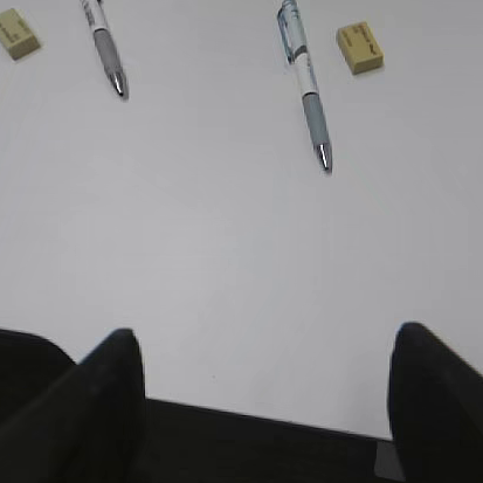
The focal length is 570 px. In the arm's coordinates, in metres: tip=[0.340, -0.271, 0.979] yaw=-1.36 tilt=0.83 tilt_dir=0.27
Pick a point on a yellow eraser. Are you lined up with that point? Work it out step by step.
Yellow eraser: pixel (357, 42)
Where the gripper would land, going straight down: (296, 475)
Gap right in the image ≈ 0.052 m
Gap up in the image ≈ 0.251 m
Image right, in the arm's axes = (cos(yaw), sin(yaw)) = (cos(-1.36), sin(-1.36)) = (0.209, -0.978)
Image up, in the arm's axes = (-sin(yaw), cos(yaw)) = (0.978, 0.209)
Move = gap right × image right + gap up × image up = 0.052 × (0.209, -0.978) + 0.251 × (0.978, 0.209) = (0.256, 0.002) m
Goal = tip + move = (0.340, -0.271) + (0.256, 0.002) = (0.596, -0.269) m
Length of the move = √(0.256² + 0.002²) = 0.256 m
Lined up (within 0.02 m)? 0.256 ≥ 0.02, so no
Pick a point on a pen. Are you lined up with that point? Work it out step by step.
Pen: pixel (289, 19)
Where the gripper would land, going straight down: (296, 475)
Gap right in the image ≈ 0.008 m
Gap up in the image ≈ 0.275 m
Image right, in the arm's axes = (cos(yaw), sin(yaw)) = (cos(-1.36), sin(-1.36)) = (0.209, -0.978)
Image up, in the arm's axes = (-sin(yaw), cos(yaw)) = (0.978, 0.209)
Move = gap right × image right + gap up × image up = 0.008 × (0.209, -0.978) + 0.275 × (0.978, 0.209) = (0.271, 0.050) m
Goal = tip + move = (0.340, -0.271) + (0.271, 0.050) = (0.611, -0.221) m
Length of the move = √(0.271² + 0.050²) = 0.276 m
Lined up (within 0.02 m)? 0.276 ≥ 0.02, so no
